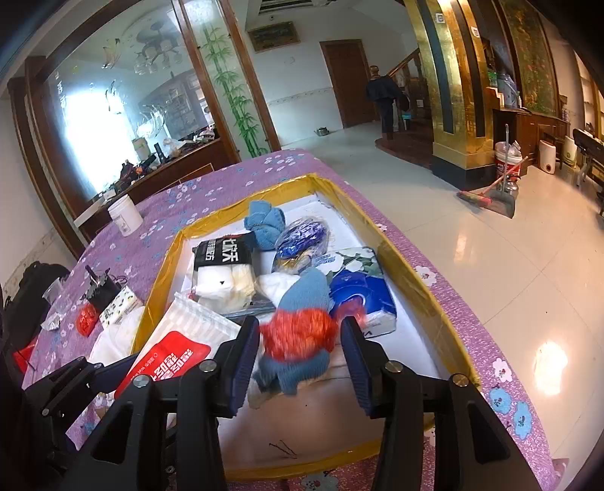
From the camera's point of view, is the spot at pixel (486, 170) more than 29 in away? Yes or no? yes
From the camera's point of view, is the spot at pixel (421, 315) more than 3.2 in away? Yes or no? yes
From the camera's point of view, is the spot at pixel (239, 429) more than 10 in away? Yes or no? no
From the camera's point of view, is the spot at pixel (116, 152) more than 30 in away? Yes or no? yes
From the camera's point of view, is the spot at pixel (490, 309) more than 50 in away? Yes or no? no
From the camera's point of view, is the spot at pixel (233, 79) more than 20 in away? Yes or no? yes
